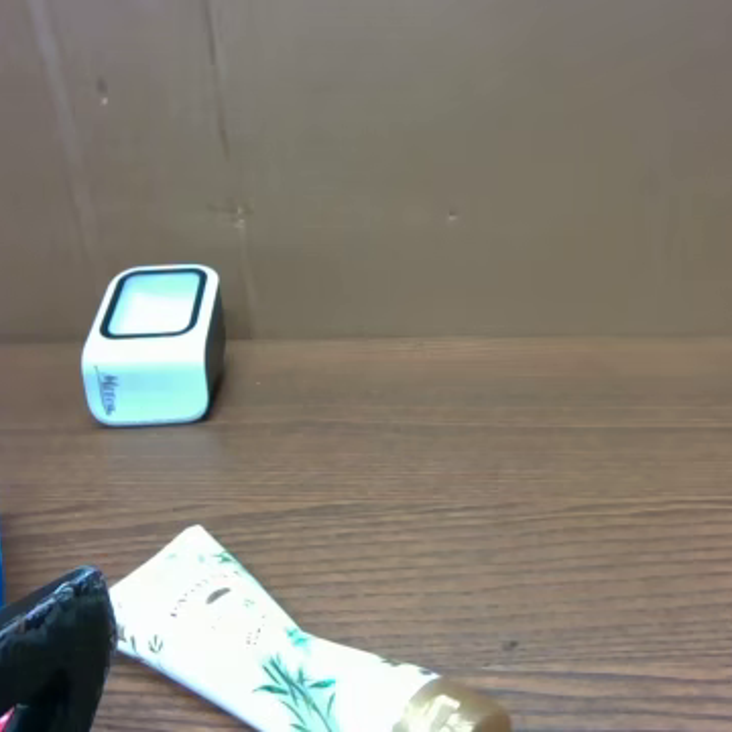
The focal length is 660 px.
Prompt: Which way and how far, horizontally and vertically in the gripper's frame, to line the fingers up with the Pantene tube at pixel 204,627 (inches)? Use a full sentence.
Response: To line the gripper up with the Pantene tube at pixel 204,627 in its own frame, it should move 3.9 in to the left and 6.1 in down.

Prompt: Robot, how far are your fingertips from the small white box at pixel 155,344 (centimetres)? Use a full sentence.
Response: The gap from the gripper tips to the small white box at pixel 155,344 is around 44.1 cm.

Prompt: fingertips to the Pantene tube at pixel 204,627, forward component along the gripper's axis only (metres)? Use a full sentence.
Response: The remaining forward travel before the fingers are even with the Pantene tube at pixel 204,627 is 0.143 m.

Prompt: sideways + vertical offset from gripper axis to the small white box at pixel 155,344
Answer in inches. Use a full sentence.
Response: Aligning the claw with the small white box at pixel 155,344 in gripper coordinates takes 8.0 in to the left and 4.6 in down.

